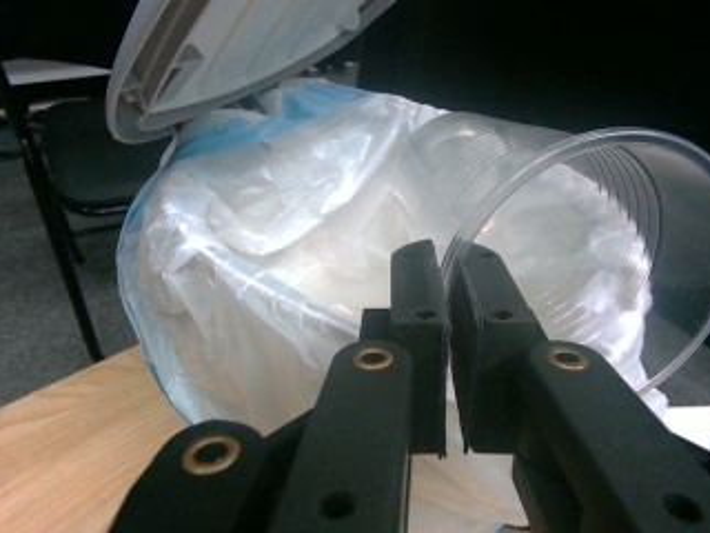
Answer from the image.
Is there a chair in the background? Yes, a dark chair is in the background on the left.
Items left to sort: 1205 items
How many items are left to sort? There are 1205 items left to sort.
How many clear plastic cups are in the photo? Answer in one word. One
distance from camera to the bag at [260, 289]? [centimetres] Number only. 16.4
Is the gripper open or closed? Nearly closed, gripping a cup's rim.
